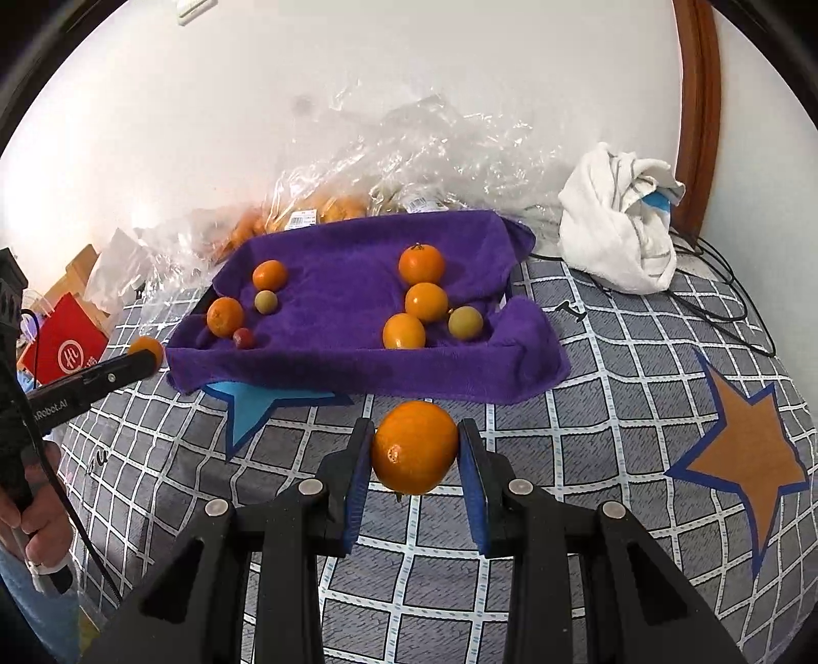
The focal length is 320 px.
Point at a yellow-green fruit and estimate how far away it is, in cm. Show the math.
Location: (464, 321)
Opposite edges: (448, 323), (483, 323)
Apparent span = 483 - 448 = 35 px
True span ≈ 2.6 cm
Depth = focal length * true span / apparent span = 320 * 2.6 / 35 = 23.8 cm
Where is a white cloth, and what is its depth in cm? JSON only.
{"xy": [614, 236], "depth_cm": 22.5}
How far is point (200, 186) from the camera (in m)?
0.457
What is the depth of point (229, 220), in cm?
42.0
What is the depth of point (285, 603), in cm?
3.8
